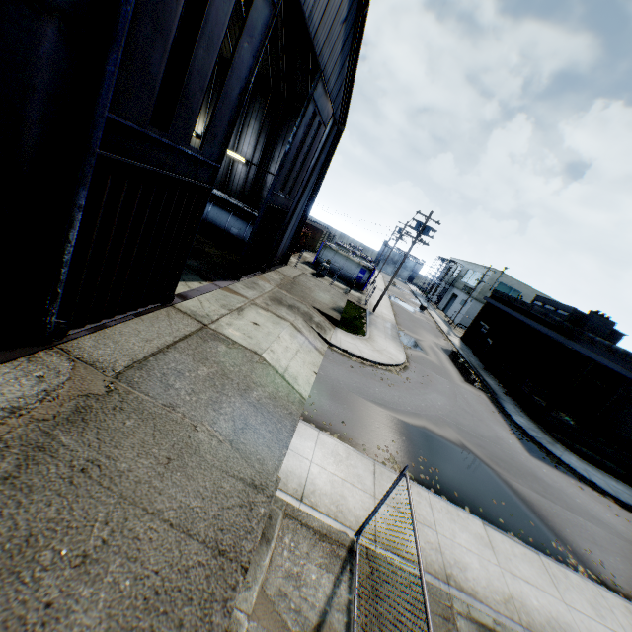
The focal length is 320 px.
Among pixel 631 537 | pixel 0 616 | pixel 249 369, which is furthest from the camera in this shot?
pixel 631 537

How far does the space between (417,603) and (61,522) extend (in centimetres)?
660

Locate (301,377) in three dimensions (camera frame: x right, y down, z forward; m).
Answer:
(-0.56, 2.41, 12.34)

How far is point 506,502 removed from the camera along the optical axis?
11625 mm

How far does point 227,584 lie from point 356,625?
259 cm

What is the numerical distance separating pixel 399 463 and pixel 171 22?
12842mm

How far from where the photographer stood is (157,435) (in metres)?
6.38

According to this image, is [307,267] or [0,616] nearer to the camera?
[0,616]

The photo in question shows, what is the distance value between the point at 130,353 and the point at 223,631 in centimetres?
625

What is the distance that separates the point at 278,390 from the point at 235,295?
6.43 m

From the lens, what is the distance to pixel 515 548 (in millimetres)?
9266

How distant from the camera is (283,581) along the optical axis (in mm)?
5586

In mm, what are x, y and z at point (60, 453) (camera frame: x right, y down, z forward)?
(-4225, 2280, 5230)

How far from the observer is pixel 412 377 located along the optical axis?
1892 cm

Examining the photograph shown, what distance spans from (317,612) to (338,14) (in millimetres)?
19041

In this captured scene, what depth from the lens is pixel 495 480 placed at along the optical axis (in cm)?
1266

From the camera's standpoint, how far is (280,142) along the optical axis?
23391 mm

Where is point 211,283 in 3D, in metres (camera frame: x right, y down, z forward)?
(-4.96, -1.53, 15.03)

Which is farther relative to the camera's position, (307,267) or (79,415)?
(307,267)

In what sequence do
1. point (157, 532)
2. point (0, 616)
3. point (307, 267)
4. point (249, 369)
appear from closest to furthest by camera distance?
point (0, 616)
point (157, 532)
point (249, 369)
point (307, 267)

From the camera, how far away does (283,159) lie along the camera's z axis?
49.3ft

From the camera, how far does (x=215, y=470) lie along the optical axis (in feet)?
20.7

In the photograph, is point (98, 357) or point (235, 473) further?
point (98, 357)
